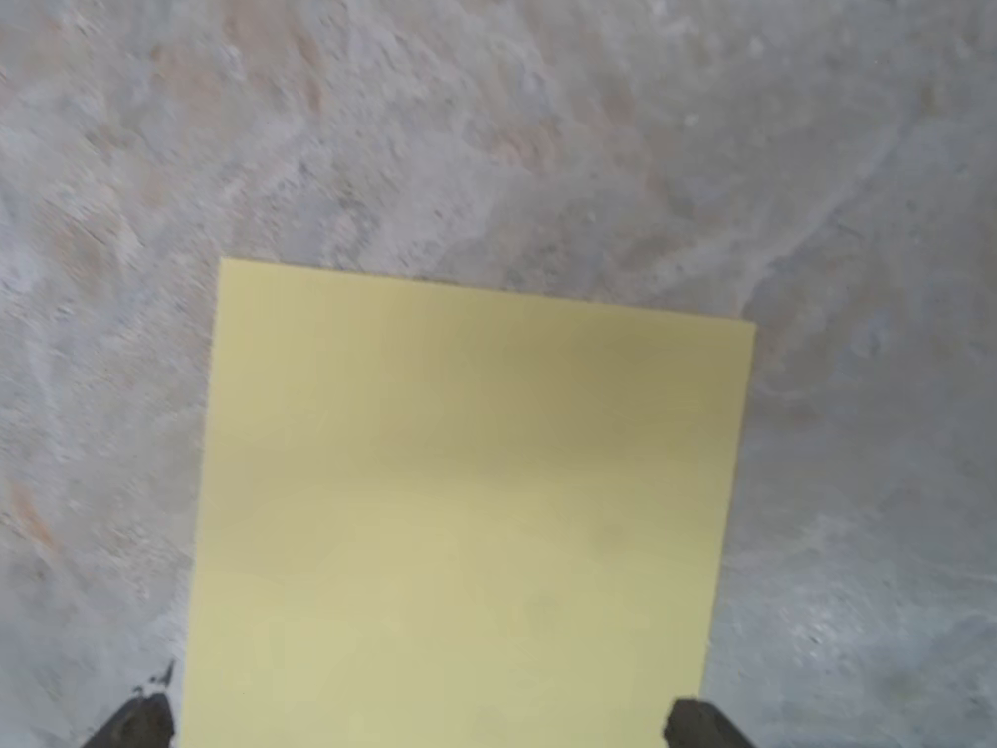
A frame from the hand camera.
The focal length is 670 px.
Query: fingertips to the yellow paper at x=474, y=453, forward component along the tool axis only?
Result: 89 mm
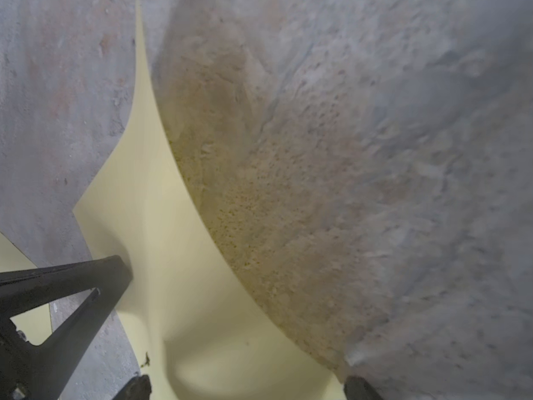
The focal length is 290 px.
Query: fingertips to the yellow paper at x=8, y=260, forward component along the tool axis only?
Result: 186 mm
